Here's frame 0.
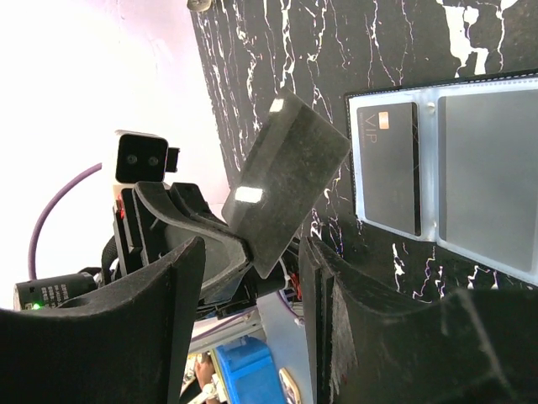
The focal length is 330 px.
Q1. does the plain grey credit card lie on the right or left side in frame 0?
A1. right

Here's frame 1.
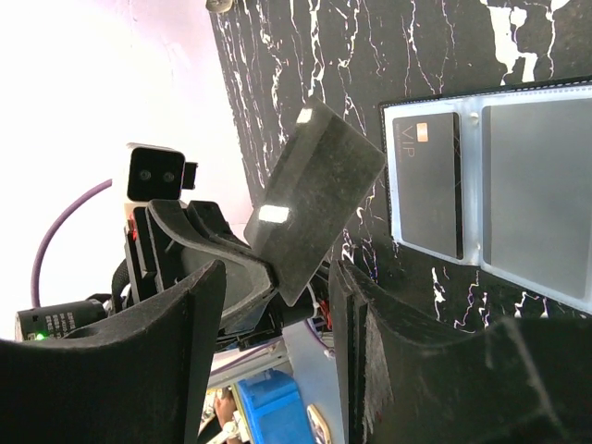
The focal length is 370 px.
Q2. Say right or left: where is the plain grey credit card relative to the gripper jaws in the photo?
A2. right

